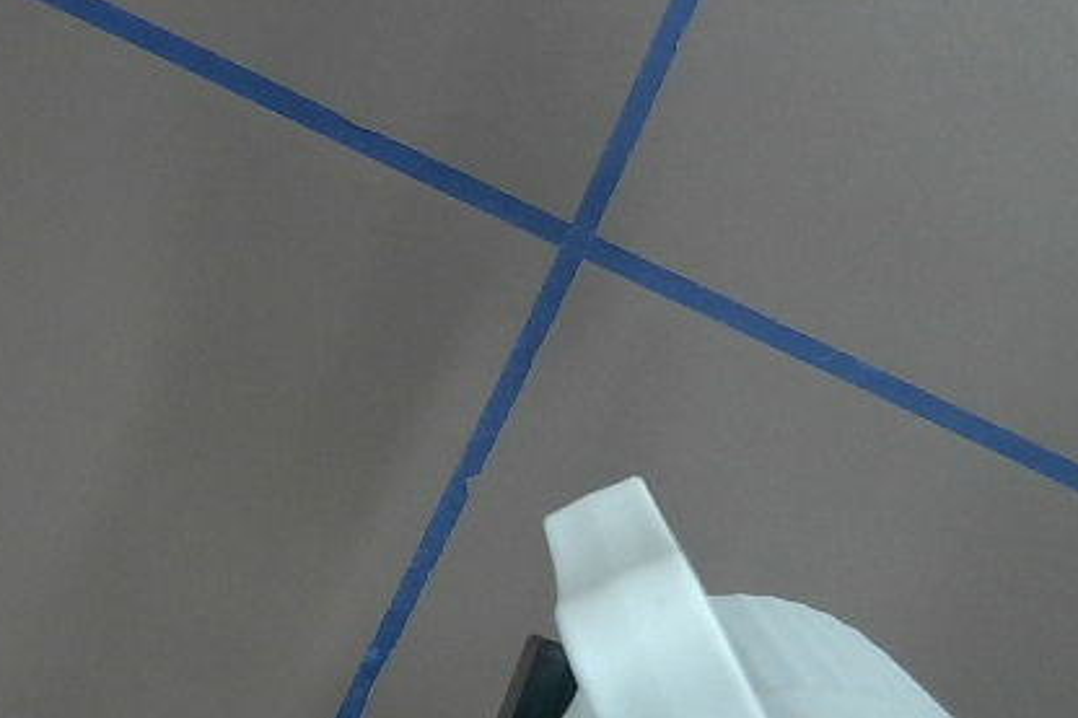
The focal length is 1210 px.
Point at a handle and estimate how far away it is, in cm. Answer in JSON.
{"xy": [656, 670], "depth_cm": 16.6}
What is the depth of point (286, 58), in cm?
45.1
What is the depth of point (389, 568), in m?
0.485
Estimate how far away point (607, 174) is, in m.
0.460
